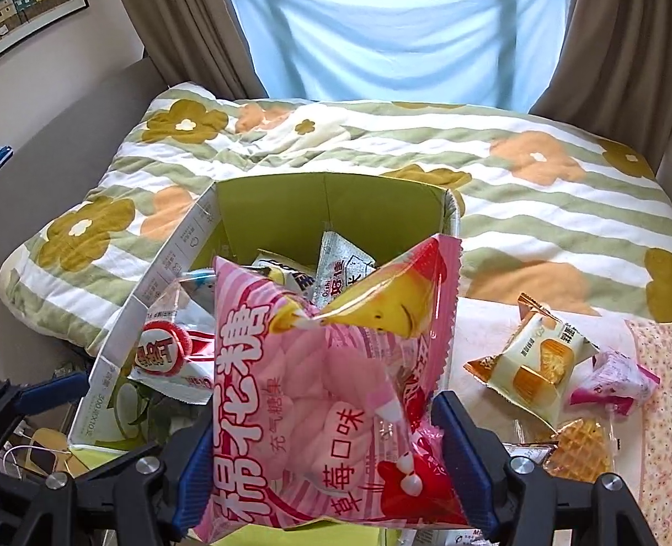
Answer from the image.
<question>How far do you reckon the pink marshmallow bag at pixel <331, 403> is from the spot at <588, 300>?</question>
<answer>636mm.</answer>
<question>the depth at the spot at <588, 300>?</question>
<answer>508mm.</answer>
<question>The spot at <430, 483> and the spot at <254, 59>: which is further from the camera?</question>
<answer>The spot at <254, 59>.</answer>
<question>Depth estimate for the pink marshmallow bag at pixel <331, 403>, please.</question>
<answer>89mm.</answer>
